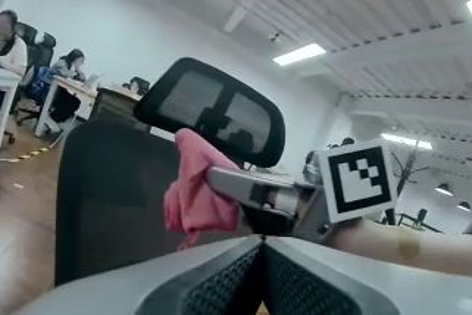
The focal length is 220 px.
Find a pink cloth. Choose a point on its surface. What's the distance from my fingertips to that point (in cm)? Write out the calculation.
Where the fingertips would meet: pixel (272, 235), depth ≈ 11.0 cm
Pink cloth: pixel (193, 190), depth ≈ 23.7 cm
Forward = object depth - fingertip depth = 23.7 - 11.0 = 12.7 cm
Right of the fingertips ≈ -7.8 cm
Down from the fingertips ≈ 1.0 cm
Distance = √(forward² + right² + down²) = √(12.7² + (-7.8)² + 1.0²) = 14.9 cm
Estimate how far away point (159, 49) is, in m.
3.363
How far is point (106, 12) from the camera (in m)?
2.964
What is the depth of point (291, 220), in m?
0.192
